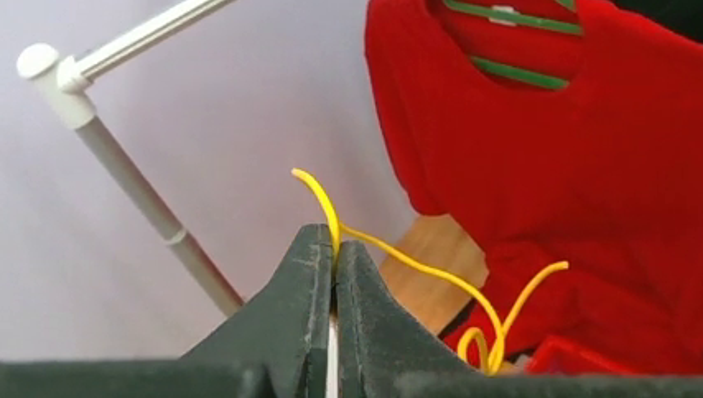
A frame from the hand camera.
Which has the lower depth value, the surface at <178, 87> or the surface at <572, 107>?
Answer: the surface at <572, 107>
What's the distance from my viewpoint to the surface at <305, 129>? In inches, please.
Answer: 34.8 inches
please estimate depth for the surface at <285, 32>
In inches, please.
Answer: 32.9 inches
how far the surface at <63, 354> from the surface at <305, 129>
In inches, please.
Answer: 14.8 inches
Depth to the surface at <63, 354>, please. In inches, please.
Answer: 28.2 inches
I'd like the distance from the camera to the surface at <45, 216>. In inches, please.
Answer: 26.6 inches
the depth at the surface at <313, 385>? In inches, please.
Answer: 3.0 inches
